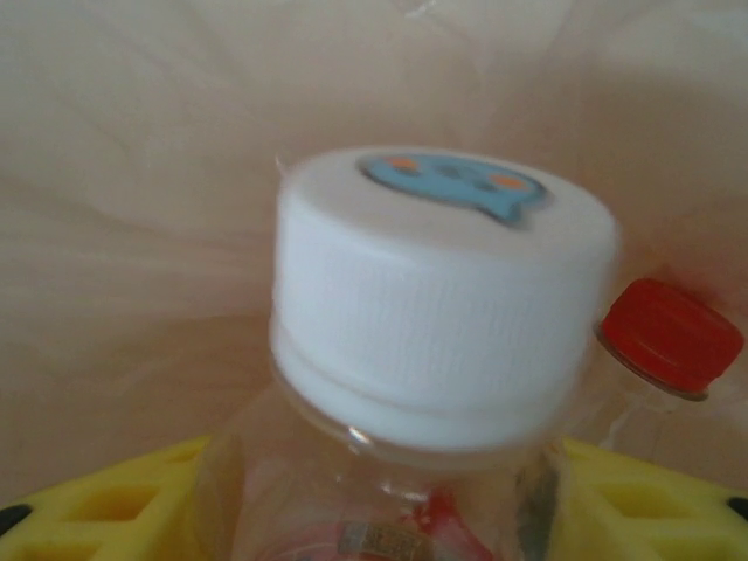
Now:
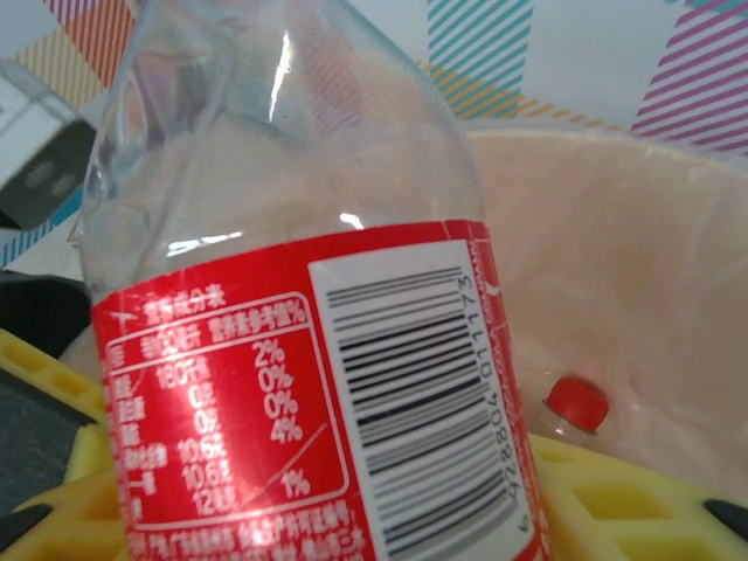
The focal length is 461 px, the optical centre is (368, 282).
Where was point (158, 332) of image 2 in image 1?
out of view
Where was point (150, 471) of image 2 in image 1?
moved
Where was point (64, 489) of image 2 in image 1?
moved
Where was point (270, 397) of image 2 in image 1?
out of view
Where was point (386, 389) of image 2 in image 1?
out of view
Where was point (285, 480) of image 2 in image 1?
moved
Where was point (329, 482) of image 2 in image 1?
out of view
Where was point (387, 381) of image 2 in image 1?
out of view
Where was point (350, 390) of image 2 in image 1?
out of view
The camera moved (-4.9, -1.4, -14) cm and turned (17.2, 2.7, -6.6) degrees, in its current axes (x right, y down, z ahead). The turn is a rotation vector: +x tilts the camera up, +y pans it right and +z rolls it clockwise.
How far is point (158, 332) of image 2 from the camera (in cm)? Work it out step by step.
Same point in image 1: out of view, so can't triangulate
Depth ~ 5.0 cm
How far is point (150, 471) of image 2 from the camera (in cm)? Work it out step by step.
Same point in image 1: it moved, so can't triangulate
Depth ~ 4.9 cm
